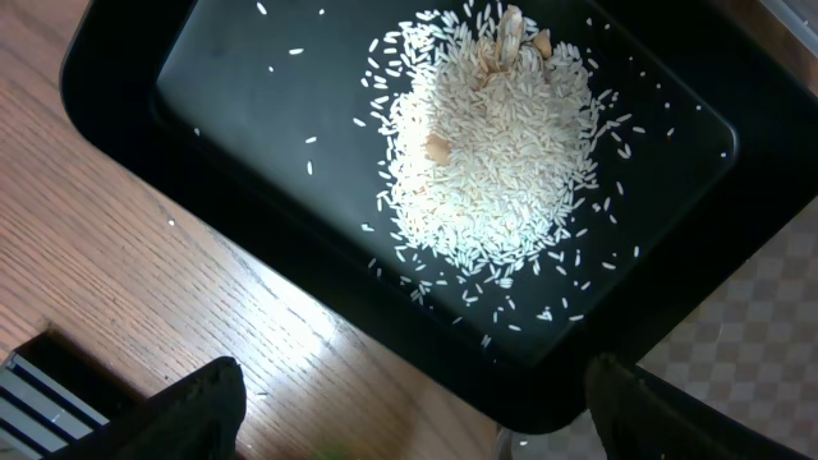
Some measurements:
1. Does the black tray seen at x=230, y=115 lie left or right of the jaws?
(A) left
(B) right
(A) left
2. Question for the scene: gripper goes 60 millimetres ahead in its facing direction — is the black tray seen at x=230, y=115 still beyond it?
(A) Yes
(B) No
(A) Yes
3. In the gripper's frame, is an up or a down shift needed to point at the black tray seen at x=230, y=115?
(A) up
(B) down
(A) up
